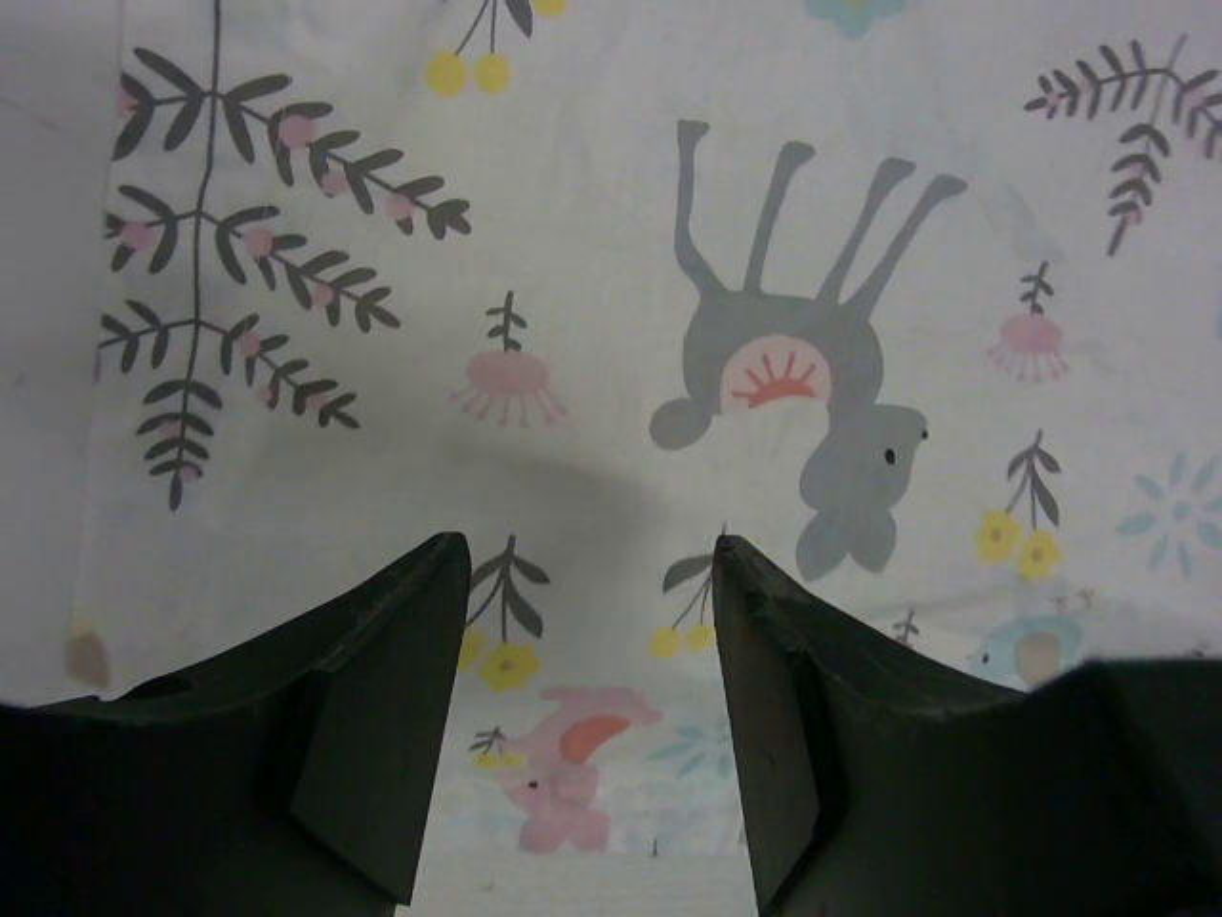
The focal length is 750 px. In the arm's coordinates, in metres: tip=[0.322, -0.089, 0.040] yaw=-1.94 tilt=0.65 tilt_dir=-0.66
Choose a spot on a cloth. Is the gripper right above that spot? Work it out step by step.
Cloth: at (583, 285)
Where the gripper would land: (562, 500)
Gap right in the image ≈ 0.006 m
Gap up in the image ≈ 0.051 m
Image right, in the arm's axes = (cos(yaw), sin(yaw)) = (cos(-1.94), sin(-1.94)) = (-0.361, -0.933)
Image up, in the arm's axes = (-sin(yaw), cos(yaw)) = (0.933, -0.361)
Move = gap right × image right + gap up × image up = 0.006 × (-0.361, -0.933) + 0.051 × (0.933, -0.361) = (0.045, -0.024) m
New position = tip + move = (0.322, -0.089) + (0.045, -0.024) = (0.367, -0.113) m
Distance to move = √(0.045² + (-0.024)²) = 0.051 m
Lined up (within 0.02 m)? 0.051 ≥ 0.02, so no
